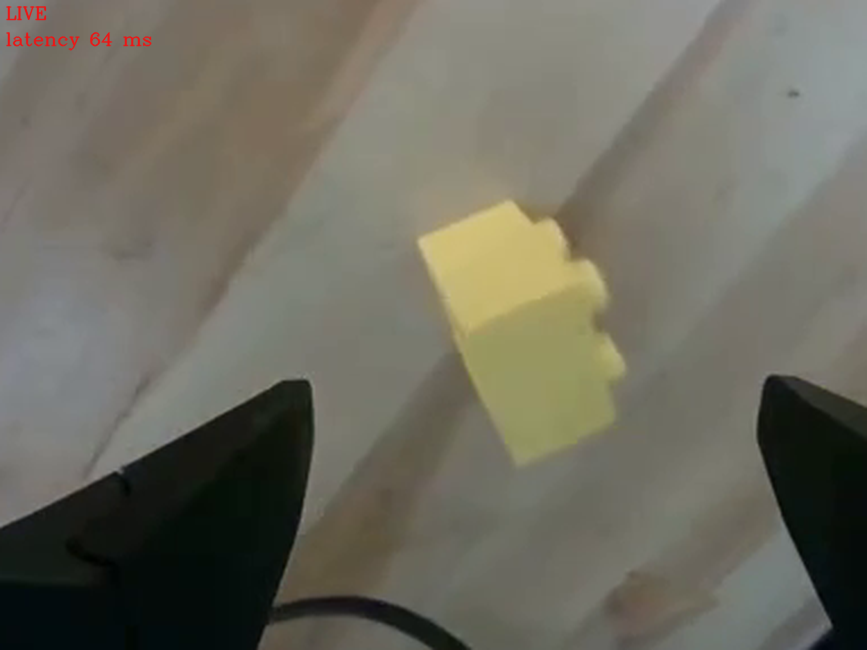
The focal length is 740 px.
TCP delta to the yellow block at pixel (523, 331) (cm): 0.3 to the left, 0.9 up, 0.7 forward
